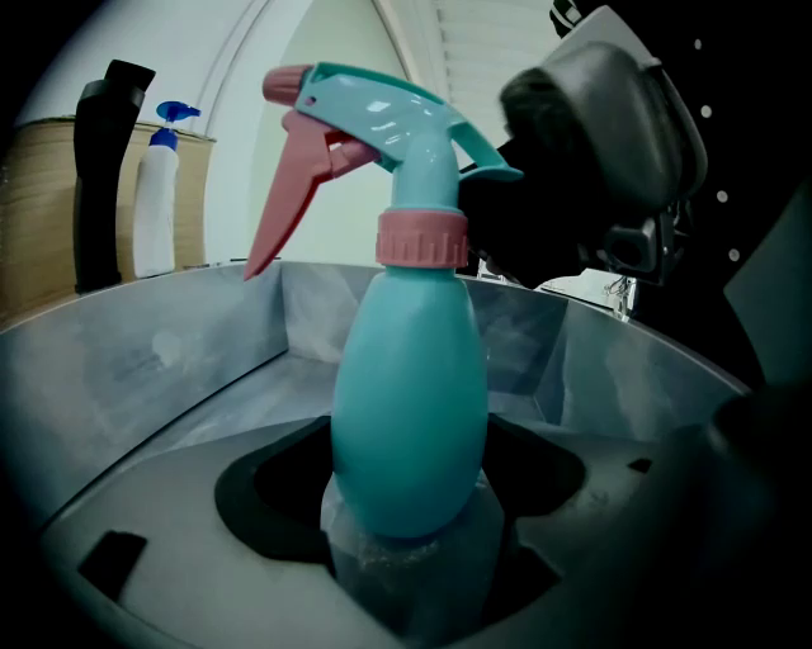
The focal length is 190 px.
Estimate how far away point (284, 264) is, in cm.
21.6
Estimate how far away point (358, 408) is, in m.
0.060
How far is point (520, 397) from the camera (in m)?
0.198
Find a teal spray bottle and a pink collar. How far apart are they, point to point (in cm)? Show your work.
Teal spray bottle: pixel (410, 407), depth ≈ 5.6 cm
Pink collar: pixel (423, 238), depth ≈ 5.7 cm
Difference across the image ≈ 5.3 cm
Depth difference = 5.7 - 5.6 = 0.1 cm
Total distance = √(difference across the image² + depth difference²) = √(5.3² + 0.1²) = 5.3 cm
